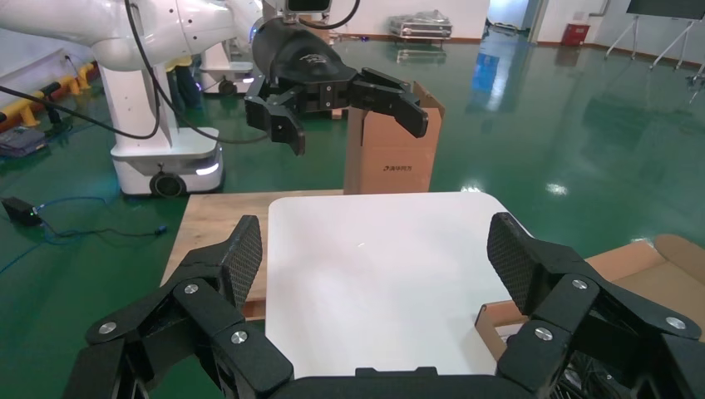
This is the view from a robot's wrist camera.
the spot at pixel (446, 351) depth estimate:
0.54m
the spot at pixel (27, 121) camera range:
3.09m
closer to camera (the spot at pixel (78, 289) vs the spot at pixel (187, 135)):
The spot at pixel (78, 289)
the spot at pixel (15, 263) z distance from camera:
1.68m
